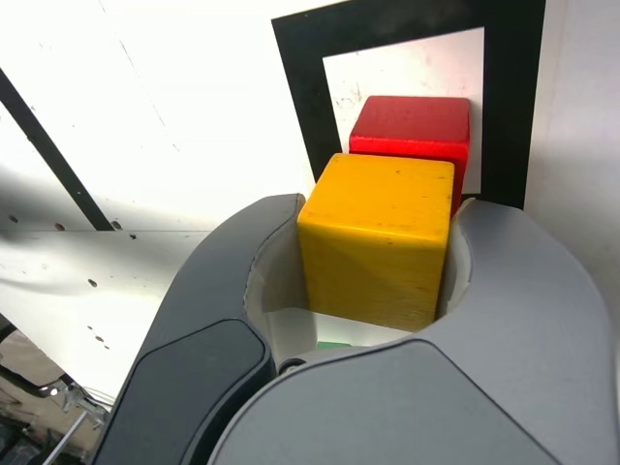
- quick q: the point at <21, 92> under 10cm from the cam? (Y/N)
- N.
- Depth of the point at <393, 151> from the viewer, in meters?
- 0.130m.
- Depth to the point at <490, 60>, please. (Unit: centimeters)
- 13.9cm.
